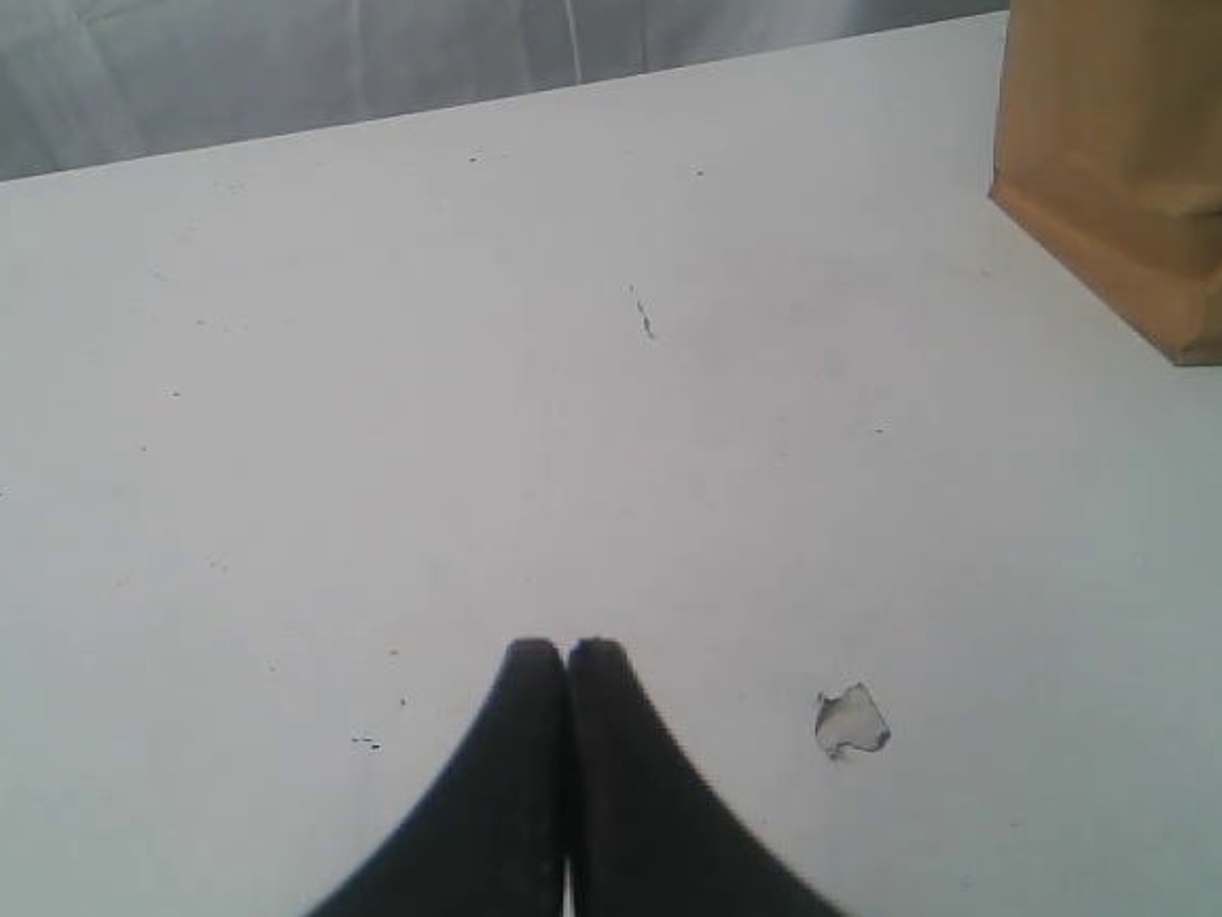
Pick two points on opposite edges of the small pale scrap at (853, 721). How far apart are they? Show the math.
Actual size ≈ 1.9 cm
Endpoints: (817, 733), (879, 713)
Apparent size = √((879 - 817)² + (733 - 713)²) = 65 px
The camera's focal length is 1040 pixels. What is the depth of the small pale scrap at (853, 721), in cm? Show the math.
Depth = focal length × actual size / apparent size = 1040 × 1.9 / 65 = 30.4 cm
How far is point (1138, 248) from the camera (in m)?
0.400
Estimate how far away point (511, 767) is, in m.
0.087
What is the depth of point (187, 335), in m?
0.485
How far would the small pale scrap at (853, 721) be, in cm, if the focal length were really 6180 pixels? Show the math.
Depth = focal length × actual size / apparent size = 6180 × 1.9 / 65 = 180.6 cm
